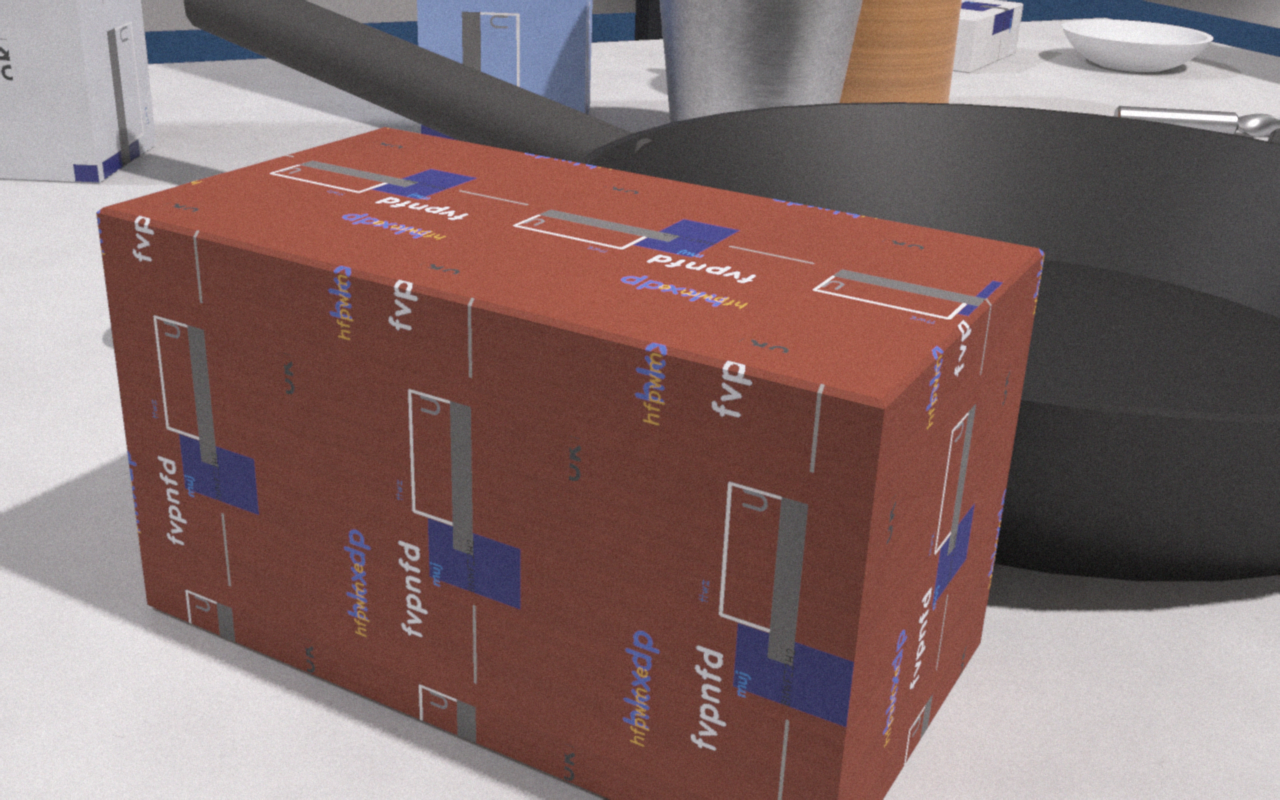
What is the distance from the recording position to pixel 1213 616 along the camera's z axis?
254 millimetres

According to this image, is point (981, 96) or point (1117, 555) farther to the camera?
point (981, 96)

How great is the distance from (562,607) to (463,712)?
3.1 centimetres

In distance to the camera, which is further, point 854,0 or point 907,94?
point 907,94

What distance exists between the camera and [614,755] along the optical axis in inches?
7.78

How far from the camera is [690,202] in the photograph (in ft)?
0.747

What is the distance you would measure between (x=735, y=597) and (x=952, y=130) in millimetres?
297

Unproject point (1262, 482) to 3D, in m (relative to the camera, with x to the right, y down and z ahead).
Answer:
(0.107, 0.014, 0.238)

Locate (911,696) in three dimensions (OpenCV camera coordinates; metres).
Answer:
(0.040, 0.044, 0.204)

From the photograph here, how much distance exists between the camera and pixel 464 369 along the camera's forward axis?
0.612ft

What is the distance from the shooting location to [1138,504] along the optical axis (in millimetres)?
244

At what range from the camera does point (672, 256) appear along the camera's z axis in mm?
202

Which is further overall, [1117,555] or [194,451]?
[1117,555]

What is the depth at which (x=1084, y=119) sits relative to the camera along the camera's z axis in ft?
1.422

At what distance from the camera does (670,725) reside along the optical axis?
0.624 feet

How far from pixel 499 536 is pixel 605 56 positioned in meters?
0.579

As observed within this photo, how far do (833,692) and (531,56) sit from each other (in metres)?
0.413
